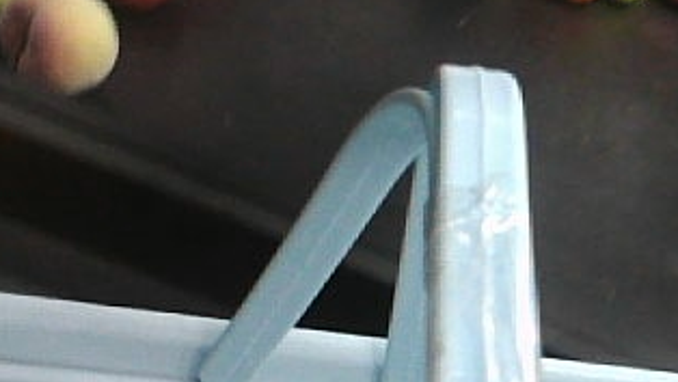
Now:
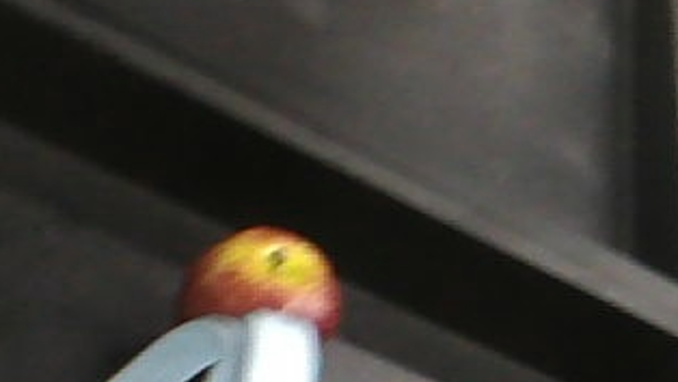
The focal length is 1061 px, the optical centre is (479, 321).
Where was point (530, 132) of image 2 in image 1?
[638, 252]
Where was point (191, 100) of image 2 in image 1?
hidden
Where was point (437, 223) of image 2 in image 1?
hidden
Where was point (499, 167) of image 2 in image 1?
[606, 287]
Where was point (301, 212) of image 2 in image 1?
hidden
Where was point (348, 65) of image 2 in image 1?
hidden
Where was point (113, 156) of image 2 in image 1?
hidden
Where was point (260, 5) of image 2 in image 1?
hidden
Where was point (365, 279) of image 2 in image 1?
out of view
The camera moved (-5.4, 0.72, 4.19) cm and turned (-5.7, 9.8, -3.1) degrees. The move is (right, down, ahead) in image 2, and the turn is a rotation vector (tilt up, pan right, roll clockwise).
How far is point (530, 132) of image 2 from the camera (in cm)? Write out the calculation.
Same point in image 1: (638, 252)
Lens distortion: small
With the camera's turn undone = (638, 252) rotated by (5.7, -9.8, 3.1) degrees = (462, 150)
Disparity in x = 462 - 530 = -68 px
Pixels from centre = 462 - 479 = -17 px
Depth = (focal length · move right - pixels from centre · move ahead) / disparity = (1061 · (-5.4) - (-17) · 4.19) / (-68) = (-5729.4 - (-71.23)) / (-68) = -5658.17 / (-68) = 83.2 cm
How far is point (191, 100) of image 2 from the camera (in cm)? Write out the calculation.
Same point in image 1: hidden, so can't triangulate
Depth ≈ 56.0 cm
